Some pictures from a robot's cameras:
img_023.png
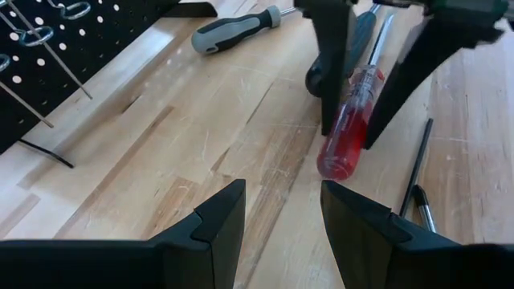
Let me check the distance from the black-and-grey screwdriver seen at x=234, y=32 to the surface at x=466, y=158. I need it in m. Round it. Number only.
0.24
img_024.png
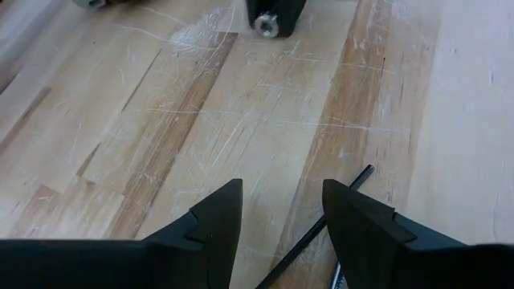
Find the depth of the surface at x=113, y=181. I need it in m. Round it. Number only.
0.15
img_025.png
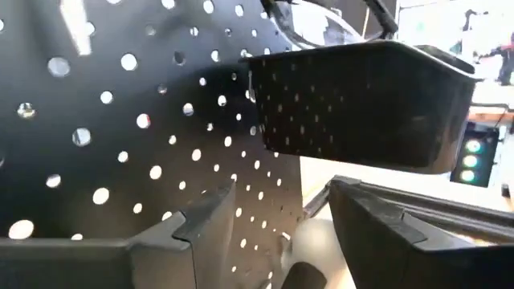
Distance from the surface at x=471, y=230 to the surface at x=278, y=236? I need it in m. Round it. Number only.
0.37
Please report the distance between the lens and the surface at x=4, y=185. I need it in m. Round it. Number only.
0.08
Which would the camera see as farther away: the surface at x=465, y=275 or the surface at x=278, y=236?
surface at x=278, y=236
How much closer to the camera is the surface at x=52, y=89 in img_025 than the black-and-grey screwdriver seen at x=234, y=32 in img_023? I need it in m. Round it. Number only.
0.19
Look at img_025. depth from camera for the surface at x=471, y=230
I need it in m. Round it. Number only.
0.40
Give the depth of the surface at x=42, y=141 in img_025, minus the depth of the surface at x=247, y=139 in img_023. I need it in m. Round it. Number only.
-0.12
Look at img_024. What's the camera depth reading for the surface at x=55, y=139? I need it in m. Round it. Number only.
0.18
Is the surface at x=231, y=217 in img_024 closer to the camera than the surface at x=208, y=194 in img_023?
yes
